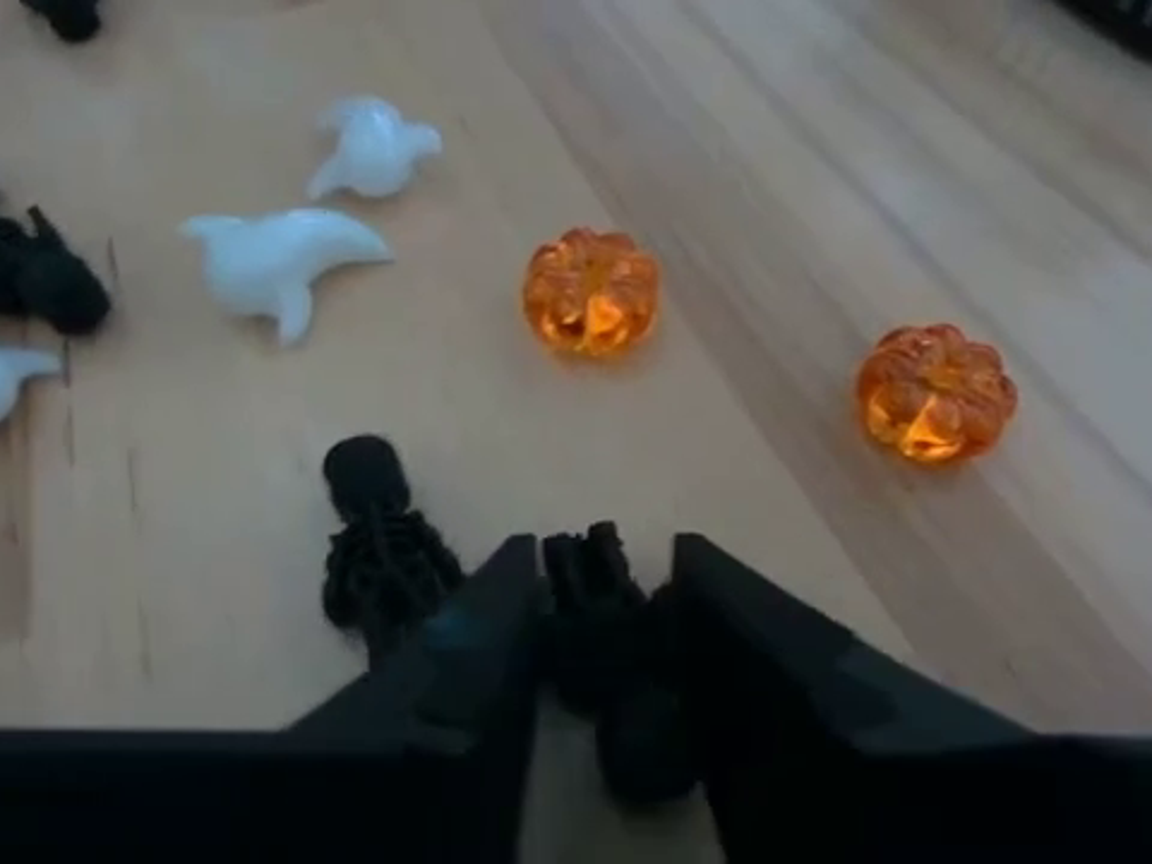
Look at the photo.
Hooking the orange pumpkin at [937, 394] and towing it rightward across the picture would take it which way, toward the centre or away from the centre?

Away from the centre.

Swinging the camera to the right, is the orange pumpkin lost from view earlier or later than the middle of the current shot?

Later.

